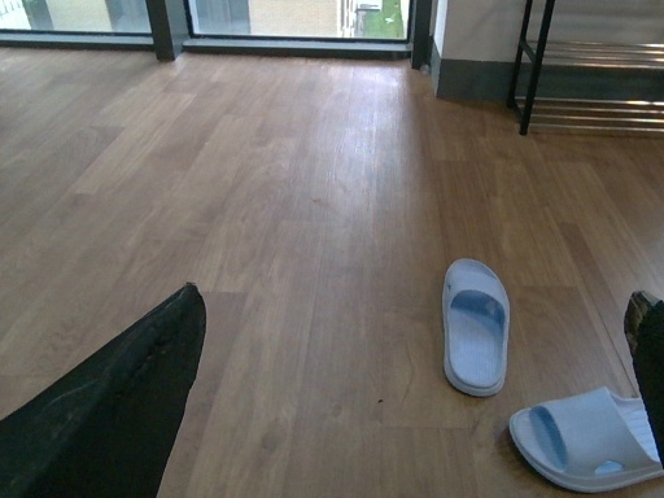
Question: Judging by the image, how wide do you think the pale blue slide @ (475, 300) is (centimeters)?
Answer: Roughly 8.8 cm

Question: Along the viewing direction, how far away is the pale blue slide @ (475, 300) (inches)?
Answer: Roughly 29.1 in

